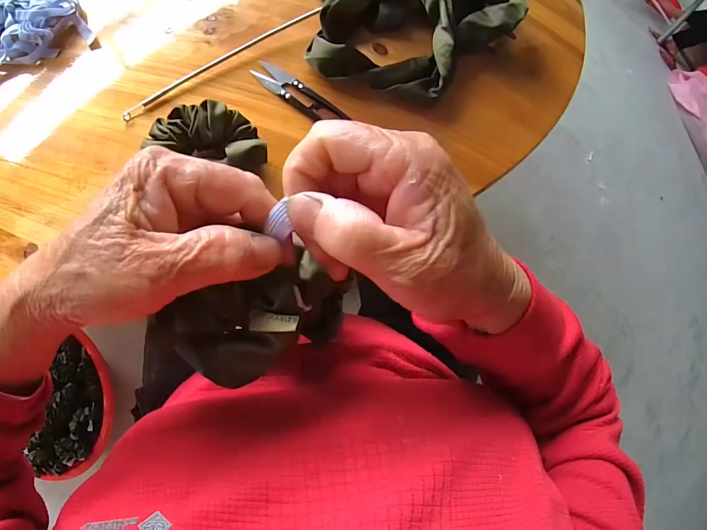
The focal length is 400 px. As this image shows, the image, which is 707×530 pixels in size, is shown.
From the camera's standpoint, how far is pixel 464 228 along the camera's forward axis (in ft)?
0.493

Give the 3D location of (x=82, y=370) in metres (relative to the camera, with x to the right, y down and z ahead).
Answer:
(-0.597, 0.235, 0.725)

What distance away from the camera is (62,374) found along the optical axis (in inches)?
27.54

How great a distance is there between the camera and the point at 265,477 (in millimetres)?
166

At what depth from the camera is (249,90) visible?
0.304 metres

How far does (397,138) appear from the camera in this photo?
146 millimetres

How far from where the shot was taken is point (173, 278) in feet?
0.437

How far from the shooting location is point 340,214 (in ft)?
0.477

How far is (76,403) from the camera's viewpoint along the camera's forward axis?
0.694 meters

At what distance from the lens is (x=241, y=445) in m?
0.185
